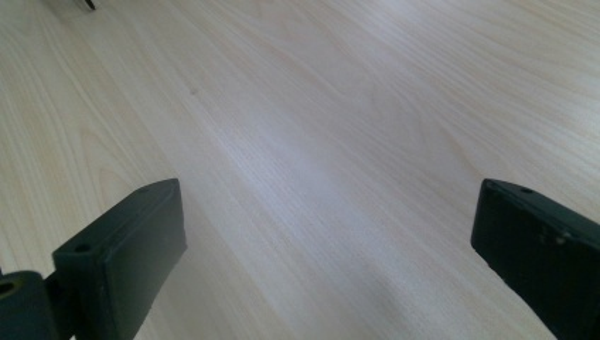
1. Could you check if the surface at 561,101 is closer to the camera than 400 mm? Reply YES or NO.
YES
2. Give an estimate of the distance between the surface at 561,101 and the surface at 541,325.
146 mm
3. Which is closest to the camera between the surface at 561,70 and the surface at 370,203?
The surface at 370,203
